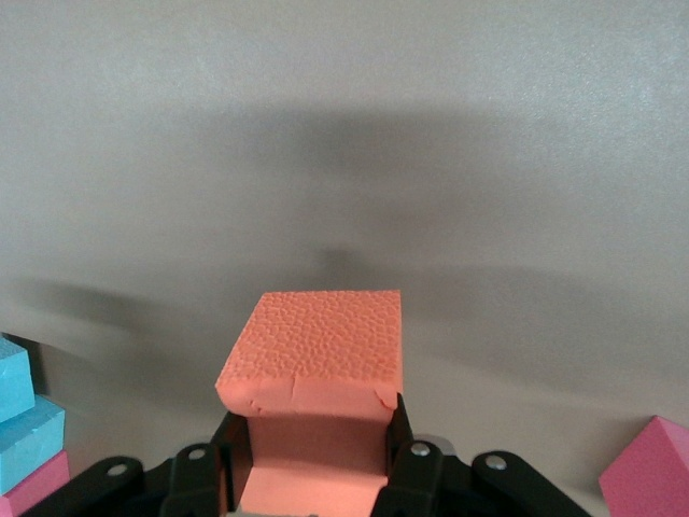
<question>does the spot at (67, 165) exceed 20 centimetres in distance from the camera</question>
<answer>yes</answer>
<question>Depth of the spot at (181, 122) from the viewer?</question>
<answer>about 27.5 centimetres</answer>
<question>Estimate how far the spot at (279, 273) lies from the spot at (478, 214) in the physical scene.</question>
<answer>about 13.7 centimetres</answer>
<question>need distance the spot at (67, 165) to the spot at (492, 350)</question>
<answer>about 33.5 centimetres</answer>
<question>How far is the spot at (378, 397) from where the picture was taken?</question>
<answer>about 12.2 centimetres</answer>
